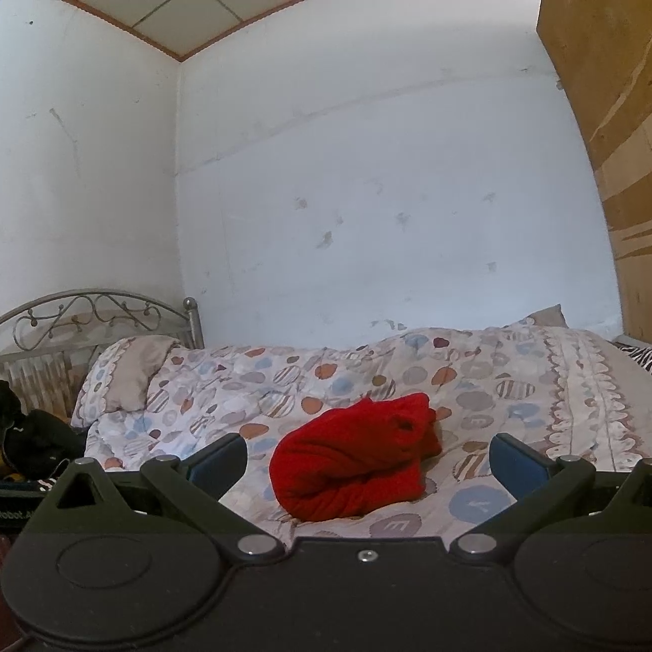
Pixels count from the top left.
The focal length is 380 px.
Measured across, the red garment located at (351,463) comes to 5.2in.
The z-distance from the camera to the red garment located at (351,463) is 16.9in.
